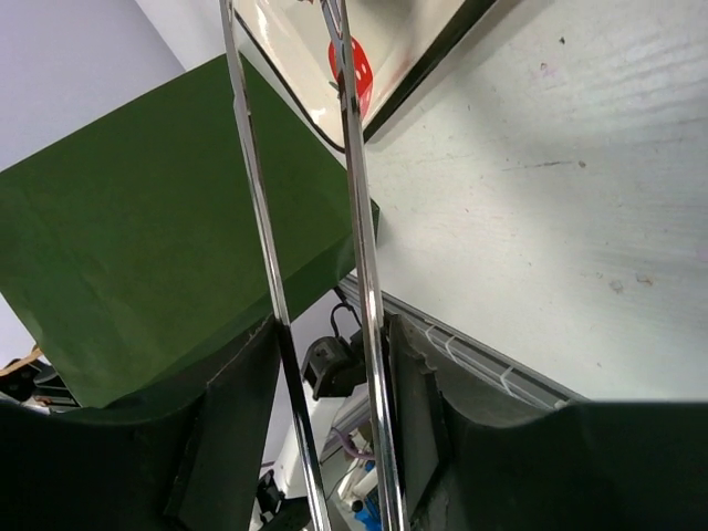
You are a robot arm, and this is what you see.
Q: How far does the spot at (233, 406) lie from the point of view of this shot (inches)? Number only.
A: 3.3
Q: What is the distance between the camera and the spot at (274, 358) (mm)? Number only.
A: 129
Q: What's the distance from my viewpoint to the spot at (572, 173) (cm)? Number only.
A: 14.8
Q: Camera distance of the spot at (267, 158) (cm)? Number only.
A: 36.5
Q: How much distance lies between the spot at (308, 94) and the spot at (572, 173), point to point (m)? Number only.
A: 0.192
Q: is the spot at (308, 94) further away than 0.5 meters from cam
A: Nope
